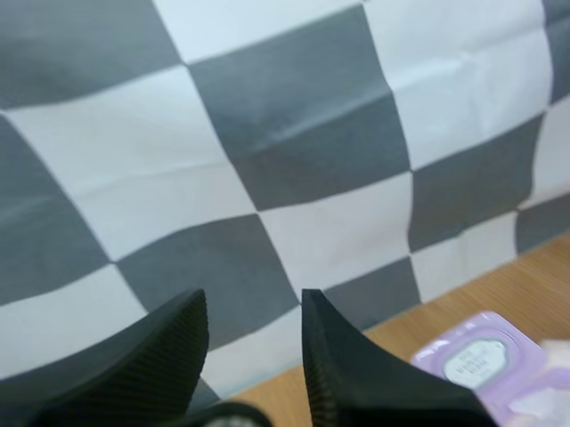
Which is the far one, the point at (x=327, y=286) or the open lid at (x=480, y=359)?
The point at (x=327, y=286).
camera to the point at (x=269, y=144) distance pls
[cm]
30.2 cm.
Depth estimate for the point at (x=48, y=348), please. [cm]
36.9 cm.
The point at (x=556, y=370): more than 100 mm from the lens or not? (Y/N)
Y.
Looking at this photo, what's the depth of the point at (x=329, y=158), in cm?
31.8 cm.
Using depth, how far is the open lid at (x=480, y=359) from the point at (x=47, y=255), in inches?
16.6 in.
